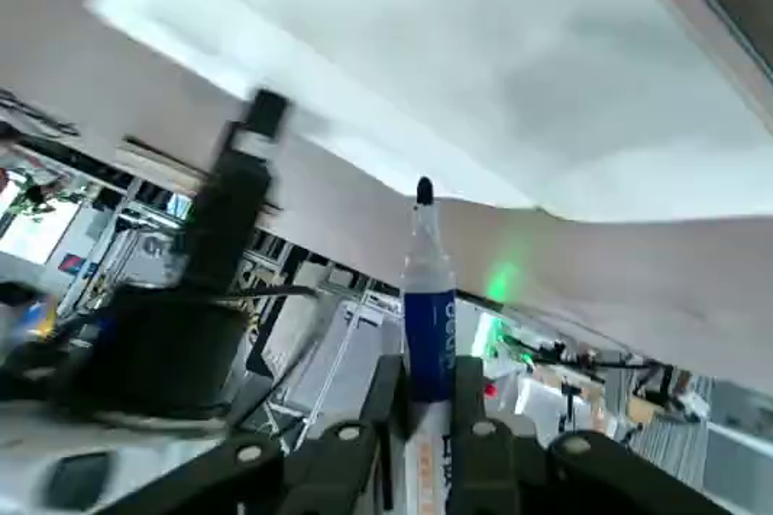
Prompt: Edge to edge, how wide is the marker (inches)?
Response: 0.5 inches

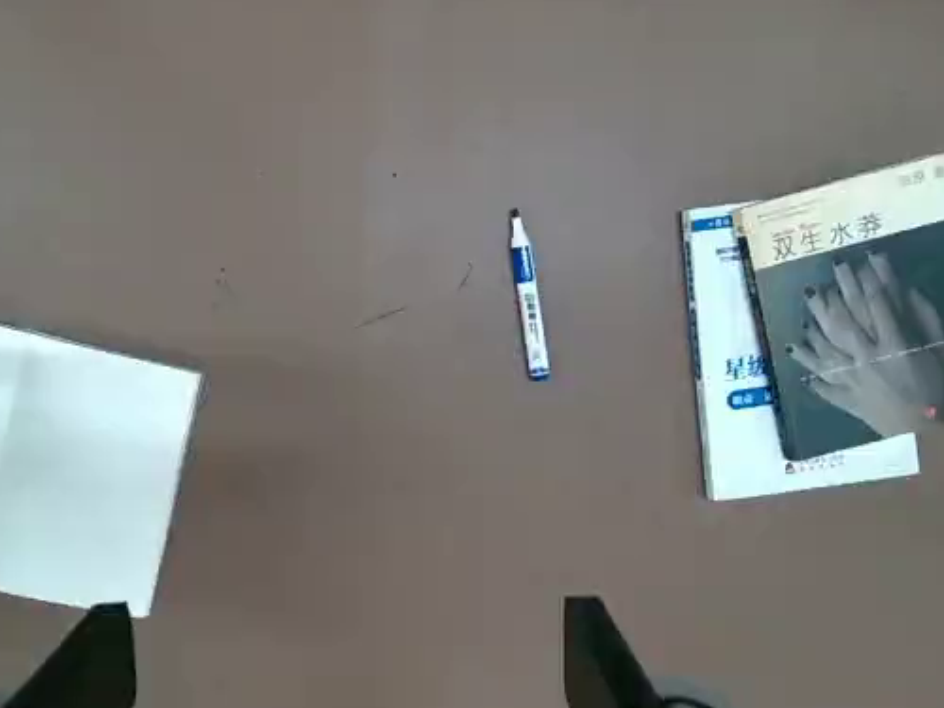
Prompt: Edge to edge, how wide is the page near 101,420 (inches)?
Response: 5.4 inches

